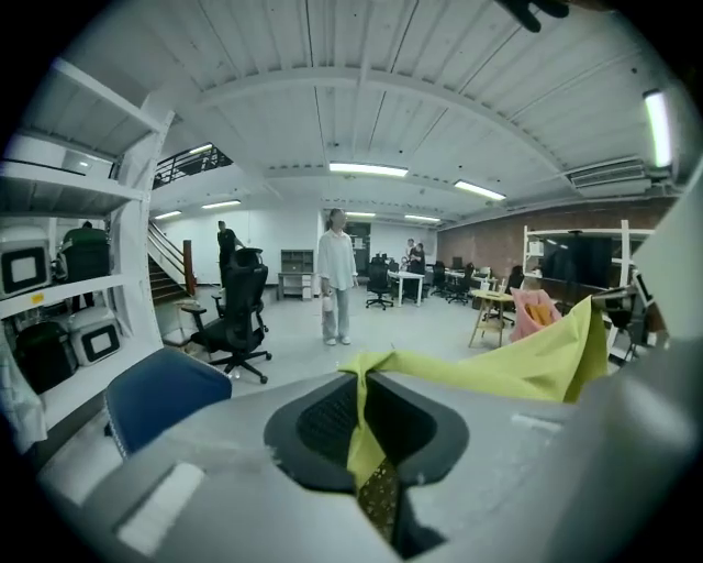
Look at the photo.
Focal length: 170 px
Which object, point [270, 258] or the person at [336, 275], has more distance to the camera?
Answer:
Looks like point [270, 258].
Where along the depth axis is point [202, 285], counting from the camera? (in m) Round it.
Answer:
Roughly 3.89m from the viewpoint.
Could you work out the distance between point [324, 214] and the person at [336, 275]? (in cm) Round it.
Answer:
I get 382cm.
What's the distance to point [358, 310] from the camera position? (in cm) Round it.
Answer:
Roughly 331cm from the viewpoint.
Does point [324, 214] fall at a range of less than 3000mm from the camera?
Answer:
no
